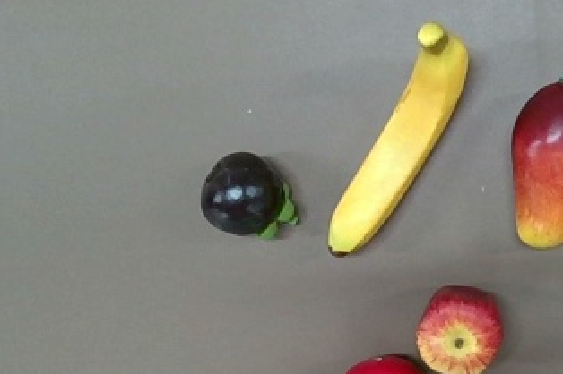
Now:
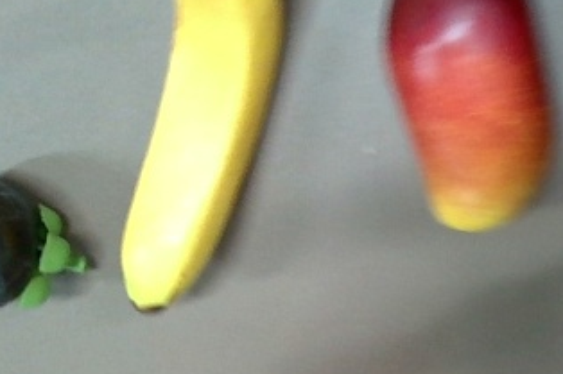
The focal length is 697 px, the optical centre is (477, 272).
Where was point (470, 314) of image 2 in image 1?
[518, 299]
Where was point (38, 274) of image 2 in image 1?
[275, 221]
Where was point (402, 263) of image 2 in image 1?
[485, 260]
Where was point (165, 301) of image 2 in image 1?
[349, 251]
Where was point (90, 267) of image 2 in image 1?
[297, 223]
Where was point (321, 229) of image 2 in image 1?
[442, 230]
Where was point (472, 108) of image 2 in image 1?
[554, 179]
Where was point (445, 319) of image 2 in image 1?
[502, 299]
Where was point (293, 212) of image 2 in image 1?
[428, 215]
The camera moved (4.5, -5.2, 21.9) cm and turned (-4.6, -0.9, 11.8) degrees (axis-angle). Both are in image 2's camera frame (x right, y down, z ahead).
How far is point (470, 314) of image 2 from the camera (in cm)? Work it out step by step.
Same point in image 1: (518, 299)
Lens distortion: small
Corrected for the turn = (518, 299) rotated by (4.6, 0.9, -11.8) degrees = (528, 233)
Shift in y = 233 - 314 = -81 px
Pixels from centre = 233 - 272 = -39 px
Depth = (focal length × move down - pixels from centre × move ahead) / shift = (697 × (-5.2) - (-39) × 21.9) / (-81) = (-3624.4 - (-854.1)) / (-81) = -2770.3 / (-81) = 34.2 cm
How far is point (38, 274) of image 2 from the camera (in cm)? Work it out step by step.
Same point in image 1: (275, 221)
Lens distortion: small
Corrected for the turn = (275, 221) rotated by (4.6, 0.9, -11.8) degrees = (274, 207)
Shift in x = 274 - 38 = 236 px
Pixels from centre = 274 - 477 = -203 px
Depth = (focal length × move right - pixels from centre × move ahead) / shift = (697 × 4.5 - (-203) × 21.9) / 236 = (3136.5 - (-4445.7)) / 236 = 7582.2 / 236 = 32.1 cm
